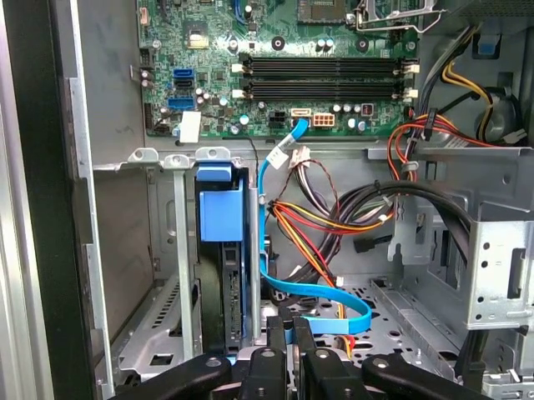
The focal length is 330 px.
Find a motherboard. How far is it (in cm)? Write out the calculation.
Location: (256, 66)
Edge pixels: (139, 69), (416, 69)
Size in the image = 416 - 139 = 277 px
Physical size ≈ 23.5 cm
Distance from the camera = focal length × physical size / size in the image = 330 × 23.5 / 277 = 28.0 cm
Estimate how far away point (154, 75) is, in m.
0.286
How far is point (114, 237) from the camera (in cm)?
23.3
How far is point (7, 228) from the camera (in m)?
0.321
